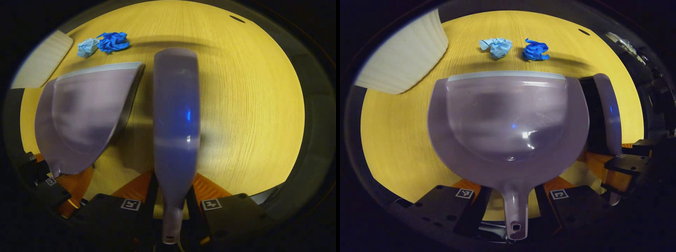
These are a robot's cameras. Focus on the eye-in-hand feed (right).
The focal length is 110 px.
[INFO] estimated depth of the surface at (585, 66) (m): 0.173
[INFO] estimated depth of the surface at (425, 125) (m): 0.152
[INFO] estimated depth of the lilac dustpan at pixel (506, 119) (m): 0.153
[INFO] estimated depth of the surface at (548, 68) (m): 0.167
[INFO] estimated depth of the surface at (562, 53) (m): 0.168
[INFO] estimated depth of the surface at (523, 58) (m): 0.165
